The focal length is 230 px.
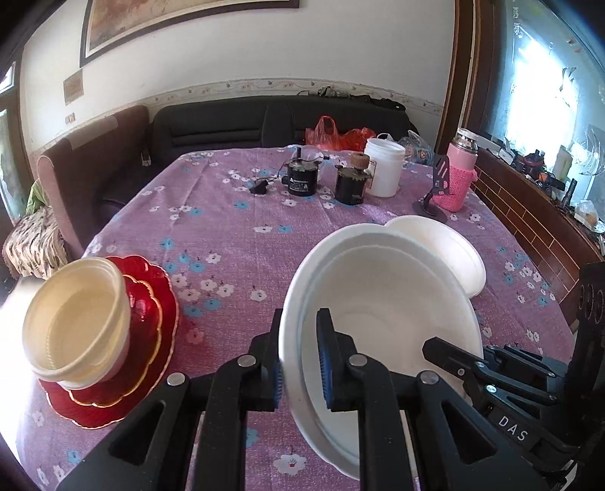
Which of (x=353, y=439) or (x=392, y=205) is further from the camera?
(x=392, y=205)

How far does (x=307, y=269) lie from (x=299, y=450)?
15.3 centimetres

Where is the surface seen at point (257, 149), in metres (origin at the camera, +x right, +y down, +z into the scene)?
(-0.129, -0.304, 0.617)

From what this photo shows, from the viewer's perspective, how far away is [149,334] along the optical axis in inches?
7.22

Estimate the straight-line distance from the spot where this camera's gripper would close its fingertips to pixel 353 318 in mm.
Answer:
53

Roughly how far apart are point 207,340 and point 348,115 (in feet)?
4.837

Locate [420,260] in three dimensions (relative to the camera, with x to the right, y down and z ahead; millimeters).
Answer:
(87, 4, 156)

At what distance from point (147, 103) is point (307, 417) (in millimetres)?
2074

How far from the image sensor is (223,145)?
1.278m

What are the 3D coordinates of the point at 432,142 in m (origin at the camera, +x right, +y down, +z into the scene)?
(1.110, -0.959, 1.590)

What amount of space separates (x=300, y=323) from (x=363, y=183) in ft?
1.156

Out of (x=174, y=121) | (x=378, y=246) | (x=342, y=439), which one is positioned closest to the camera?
(x=342, y=439)

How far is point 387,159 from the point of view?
0.395 m

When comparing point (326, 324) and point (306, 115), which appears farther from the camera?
point (306, 115)

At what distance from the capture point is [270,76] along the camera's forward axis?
124.8 cm

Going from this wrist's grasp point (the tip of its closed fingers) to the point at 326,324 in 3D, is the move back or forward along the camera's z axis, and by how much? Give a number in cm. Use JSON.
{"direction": "back", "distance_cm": 2.4}

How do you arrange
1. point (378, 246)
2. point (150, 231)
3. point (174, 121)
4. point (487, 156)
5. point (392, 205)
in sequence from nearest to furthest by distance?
point (378, 246), point (150, 231), point (392, 205), point (487, 156), point (174, 121)

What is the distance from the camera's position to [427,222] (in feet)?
1.016

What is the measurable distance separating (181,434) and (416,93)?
2.048 m

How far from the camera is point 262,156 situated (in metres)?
0.582

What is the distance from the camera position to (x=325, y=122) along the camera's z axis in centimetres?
102.5

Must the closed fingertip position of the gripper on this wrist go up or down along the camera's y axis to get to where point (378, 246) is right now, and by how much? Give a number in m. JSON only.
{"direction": "up", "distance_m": 0.040}

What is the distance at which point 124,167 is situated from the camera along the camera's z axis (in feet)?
3.641

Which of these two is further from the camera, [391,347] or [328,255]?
[391,347]

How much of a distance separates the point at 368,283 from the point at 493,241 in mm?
406

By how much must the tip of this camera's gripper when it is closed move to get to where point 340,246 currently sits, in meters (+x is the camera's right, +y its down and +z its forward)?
(0.022, -0.040, 0.002)

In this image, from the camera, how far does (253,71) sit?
1.214m
